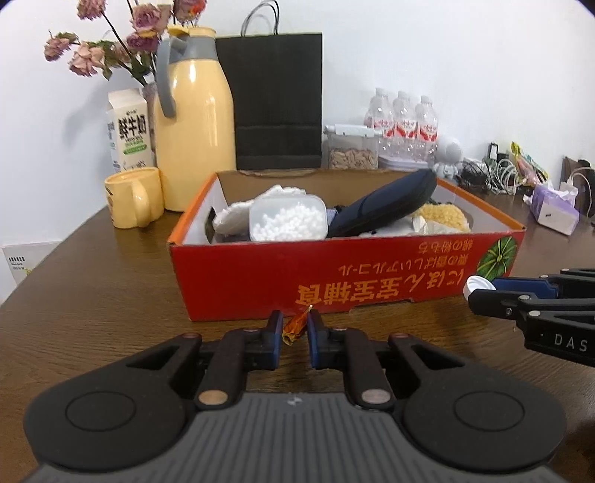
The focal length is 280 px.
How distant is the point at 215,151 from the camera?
1.337ft

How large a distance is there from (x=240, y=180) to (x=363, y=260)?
24.7 centimetres

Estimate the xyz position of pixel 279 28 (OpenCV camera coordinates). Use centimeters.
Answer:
(-3.9, -51.6, 49.8)

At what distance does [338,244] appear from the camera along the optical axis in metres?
0.185

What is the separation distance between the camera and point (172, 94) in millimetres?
338

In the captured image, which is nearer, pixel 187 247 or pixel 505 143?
pixel 187 247

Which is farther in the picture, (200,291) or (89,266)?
(89,266)

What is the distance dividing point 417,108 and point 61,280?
0.799 meters

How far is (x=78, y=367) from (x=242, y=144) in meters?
0.487

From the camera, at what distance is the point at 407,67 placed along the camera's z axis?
0.559m

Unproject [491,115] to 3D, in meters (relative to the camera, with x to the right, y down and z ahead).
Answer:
(0.601, -0.408, 0.621)

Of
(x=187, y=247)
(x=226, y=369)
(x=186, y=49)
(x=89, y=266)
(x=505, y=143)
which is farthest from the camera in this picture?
(x=505, y=143)

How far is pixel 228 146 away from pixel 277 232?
270 mm

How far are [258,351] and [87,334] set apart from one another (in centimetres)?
19.4

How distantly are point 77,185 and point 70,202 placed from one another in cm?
6.6

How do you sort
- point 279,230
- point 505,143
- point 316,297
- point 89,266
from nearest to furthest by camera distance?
point 316,297
point 279,230
point 89,266
point 505,143

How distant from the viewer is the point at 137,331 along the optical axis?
19.5cm

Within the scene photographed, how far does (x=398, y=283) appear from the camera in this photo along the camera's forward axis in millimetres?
213

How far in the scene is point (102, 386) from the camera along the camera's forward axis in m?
0.053

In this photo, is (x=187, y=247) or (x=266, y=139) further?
(x=266, y=139)

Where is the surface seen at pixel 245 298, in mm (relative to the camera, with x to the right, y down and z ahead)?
(-37, 37, 201)

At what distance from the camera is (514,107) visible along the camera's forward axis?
604 mm

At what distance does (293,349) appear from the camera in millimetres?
188
